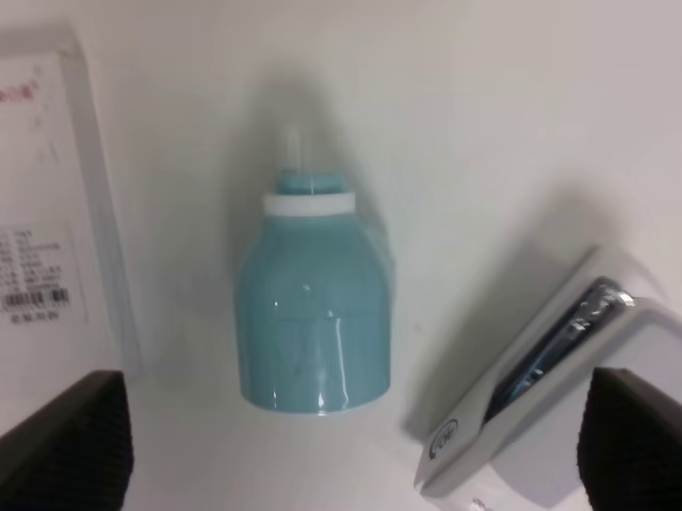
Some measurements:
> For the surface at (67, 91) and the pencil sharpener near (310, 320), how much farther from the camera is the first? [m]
0.067
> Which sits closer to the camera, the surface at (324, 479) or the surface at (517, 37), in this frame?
surface at (517, 37)
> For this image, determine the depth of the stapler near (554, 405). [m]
0.241
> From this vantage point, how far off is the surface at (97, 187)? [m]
0.298
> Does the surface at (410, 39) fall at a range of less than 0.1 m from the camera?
no
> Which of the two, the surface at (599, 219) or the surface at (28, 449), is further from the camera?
surface at (599, 219)
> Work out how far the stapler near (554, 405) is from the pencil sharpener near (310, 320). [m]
0.099
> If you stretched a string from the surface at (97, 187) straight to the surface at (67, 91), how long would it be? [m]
0.044
